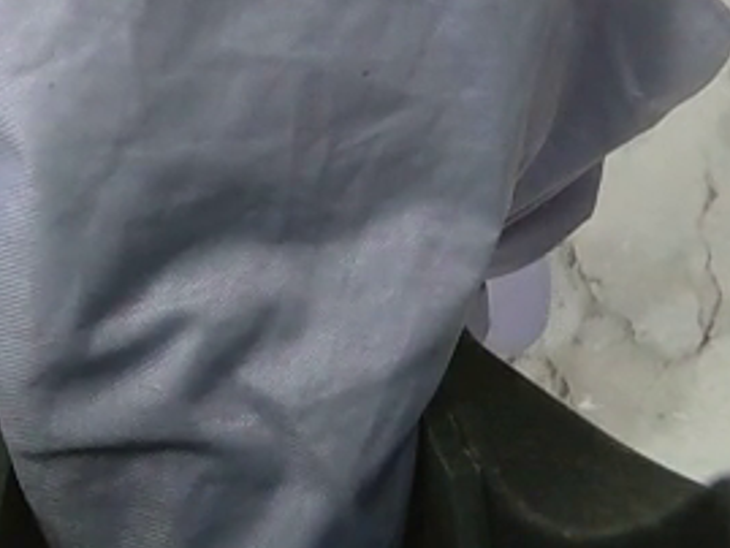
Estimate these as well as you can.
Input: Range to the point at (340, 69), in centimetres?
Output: around 7.8 cm
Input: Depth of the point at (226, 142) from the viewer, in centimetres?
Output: around 7.5 cm
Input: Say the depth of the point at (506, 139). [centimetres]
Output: around 8.4 cm
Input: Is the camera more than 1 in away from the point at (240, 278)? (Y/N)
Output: Y
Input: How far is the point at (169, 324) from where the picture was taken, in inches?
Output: around 3.0 in
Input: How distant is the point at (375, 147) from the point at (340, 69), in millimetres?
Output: around 7 mm
